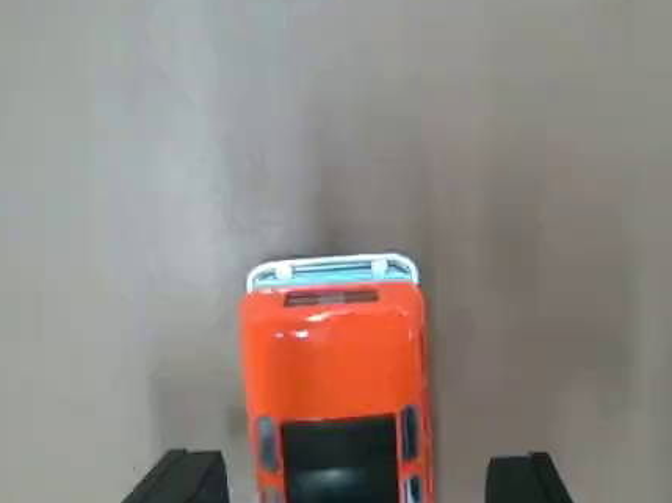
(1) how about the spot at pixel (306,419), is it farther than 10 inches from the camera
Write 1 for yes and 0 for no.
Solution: 0
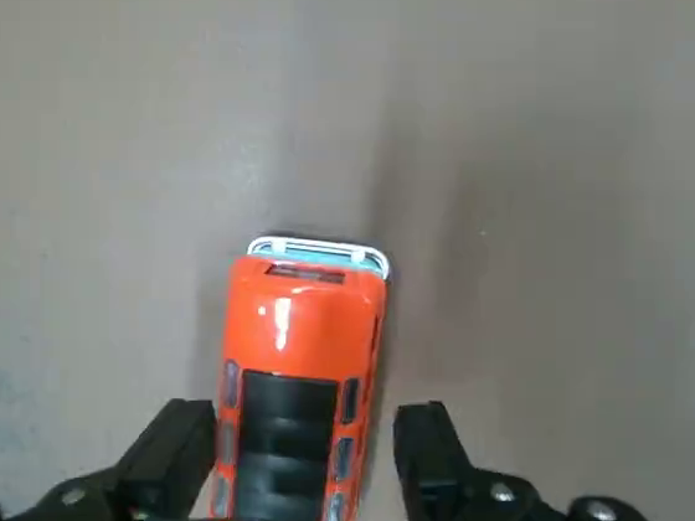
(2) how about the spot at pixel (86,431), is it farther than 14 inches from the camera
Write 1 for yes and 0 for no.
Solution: 0
